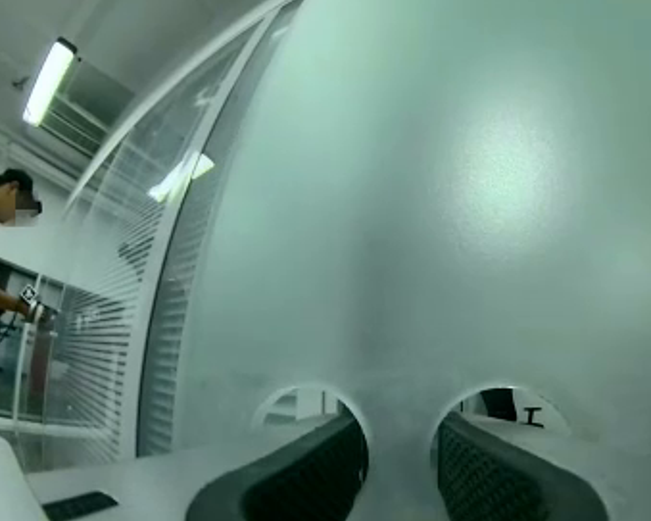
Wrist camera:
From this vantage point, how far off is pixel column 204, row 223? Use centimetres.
53.6 centimetres.
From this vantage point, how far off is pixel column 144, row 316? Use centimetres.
54.8 centimetres.
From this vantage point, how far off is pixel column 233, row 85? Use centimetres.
78.7 centimetres.
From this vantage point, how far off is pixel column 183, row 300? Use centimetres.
48.5 centimetres.
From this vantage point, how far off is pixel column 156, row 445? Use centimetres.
41.1 centimetres.
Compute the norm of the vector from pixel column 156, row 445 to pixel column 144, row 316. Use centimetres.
24.2 centimetres.
